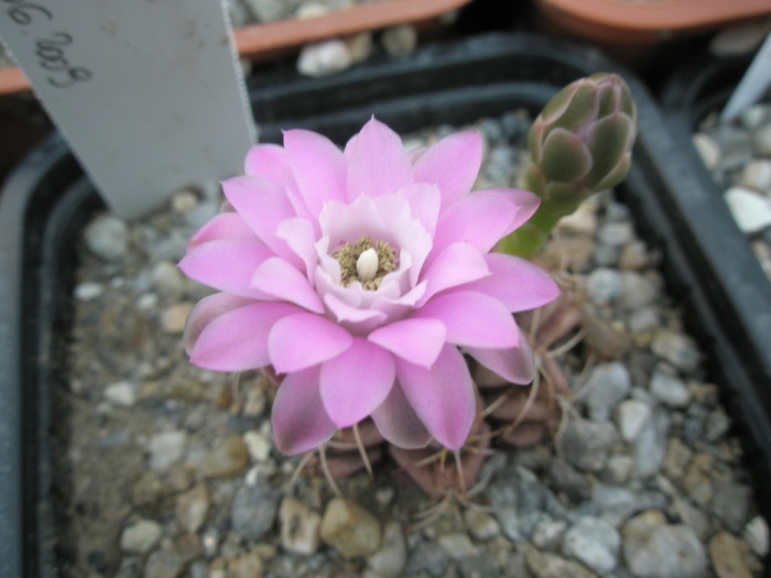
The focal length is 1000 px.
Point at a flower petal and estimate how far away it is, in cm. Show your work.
Pixel: (484, 218)
Opposite edges: (434, 238), (536, 197)
Apparent span = sqrt((536 - 434)^2 + (238 - 197)^2) = 110 px
Actual span ≈ 1.0 cm
Depth = focal length * actual span / apparent span = 1000 * 1.0 / 110 = 9.1 cm
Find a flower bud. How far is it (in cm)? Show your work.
Pixel: (583, 139)
Opposite edges: (546, 199), (619, 76)
Apparent span = sqrt((619 - 546)^2 + (199 - 76)^2) = 143 px
Actual span ≈ 1.5 cm
Depth = focal length * actual span / apparent span = 1000 * 1.5 / 143 = 10.5 cm
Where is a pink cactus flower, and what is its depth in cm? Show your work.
Pixel: (365, 284)
Opposite edges: (180, 264), (553, 297)
Apparent span = sqrt((553 - 180)^2 + (297 - 264)^2) = 374 px
Actual span ≈ 3.5 cm
Depth = focal length * actual span / apparent span = 1000 * 3.5 / 374 = 9.4 cm
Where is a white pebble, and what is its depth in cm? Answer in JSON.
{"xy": [325, 58], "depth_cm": 15.7}
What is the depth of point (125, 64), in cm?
12.7
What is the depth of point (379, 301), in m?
0.09
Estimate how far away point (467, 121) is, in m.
0.17
